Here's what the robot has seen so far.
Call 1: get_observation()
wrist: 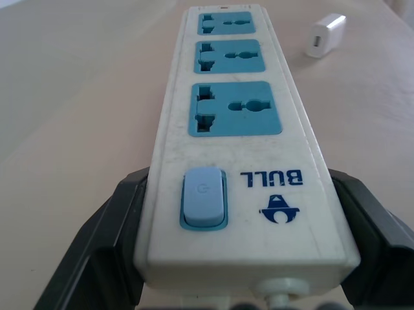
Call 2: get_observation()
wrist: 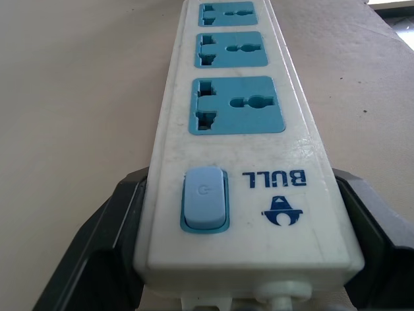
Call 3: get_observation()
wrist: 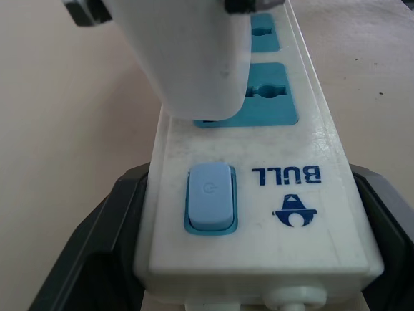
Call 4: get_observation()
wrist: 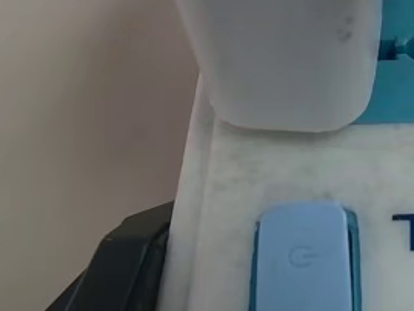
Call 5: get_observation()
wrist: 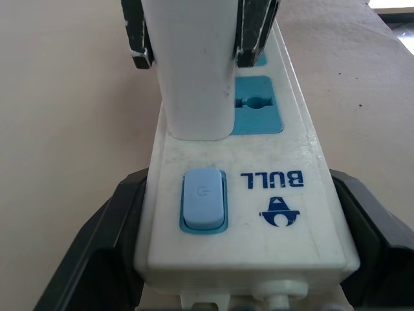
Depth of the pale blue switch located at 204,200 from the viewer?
around 70 millimetres

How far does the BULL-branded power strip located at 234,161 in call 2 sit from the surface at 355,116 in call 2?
around 91 millimetres

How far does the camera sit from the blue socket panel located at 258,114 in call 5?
around 94 millimetres

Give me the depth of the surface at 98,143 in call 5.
around 130 millimetres

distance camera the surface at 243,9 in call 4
around 66 millimetres

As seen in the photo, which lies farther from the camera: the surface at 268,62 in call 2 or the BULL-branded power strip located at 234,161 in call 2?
the surface at 268,62 in call 2

